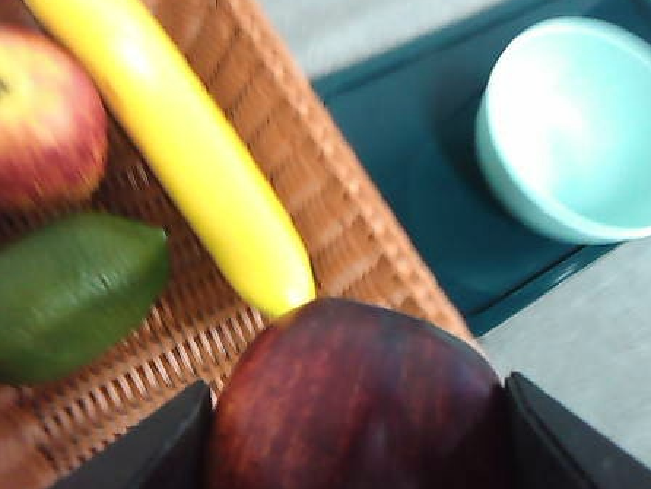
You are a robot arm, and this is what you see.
Prompt: distance from camera to the spot at x=482, y=229? Roughly is fine.
Response: 36 cm

Prompt: Of the spot at x=191, y=72 and the spot at x=426, y=218, is the latter farther from the camera? Yes or no?
Response: Yes

Prompt: Depth of the spot at x=321, y=399 from the viewer? Roughly is fine.
Response: 10 cm

Prompt: Roughly how far is the spot at x=215, y=349 from the spot at x=321, y=399 in the actual scene? Roughly is fine.
Response: 21 cm

